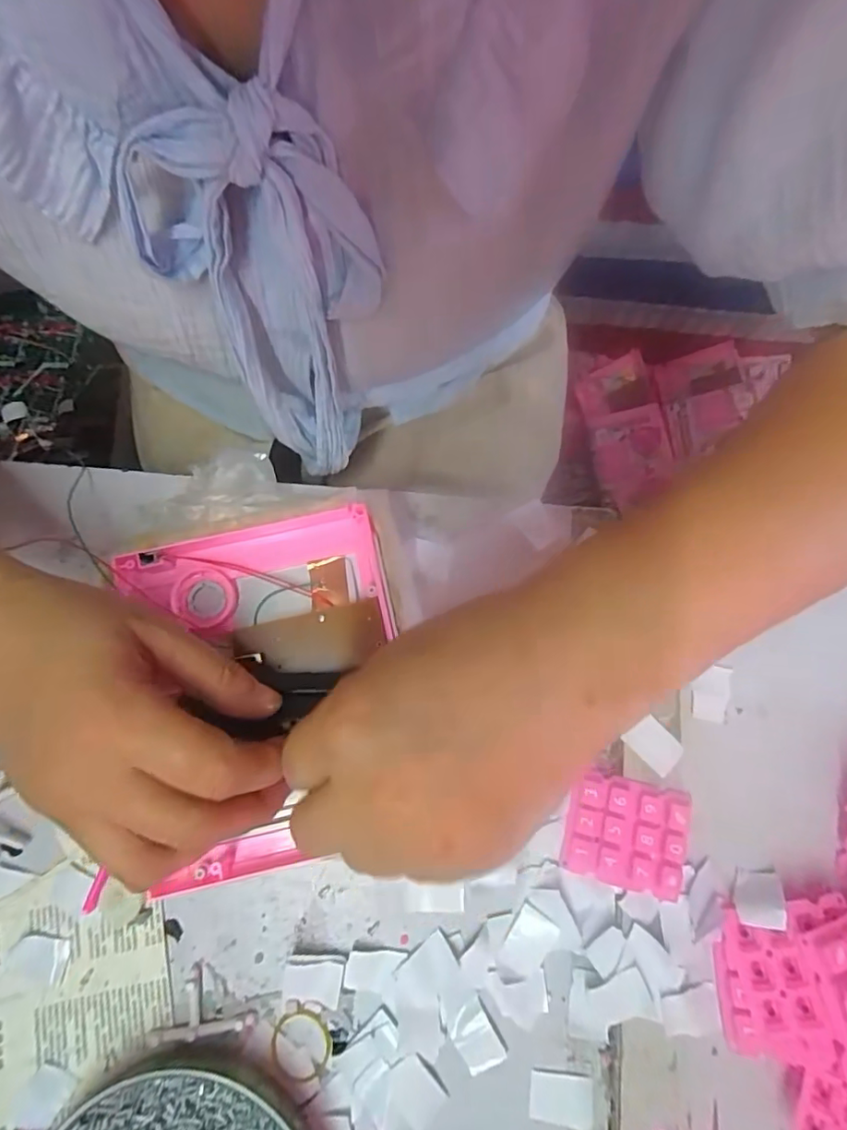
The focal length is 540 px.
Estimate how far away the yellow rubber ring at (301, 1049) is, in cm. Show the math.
Endpoints: (301, 1007), (301, 1082)
Actual span ≈ 3.7 cm
Span in the image = 1082 − 1007 = 75 px
Depth = focal length × actual span / span in the image = 540 × 3.7 / 75 = 26.6 cm
